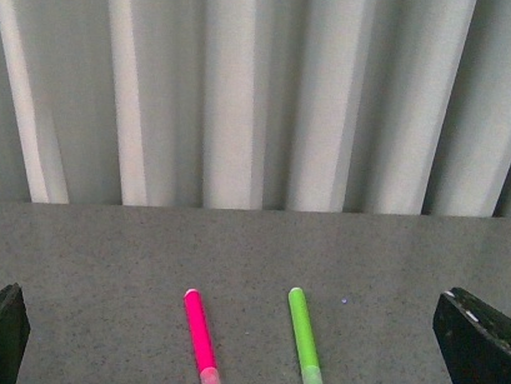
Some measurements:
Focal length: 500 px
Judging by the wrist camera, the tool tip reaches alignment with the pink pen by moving down.
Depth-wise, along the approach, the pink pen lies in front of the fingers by 22.9 centimetres.
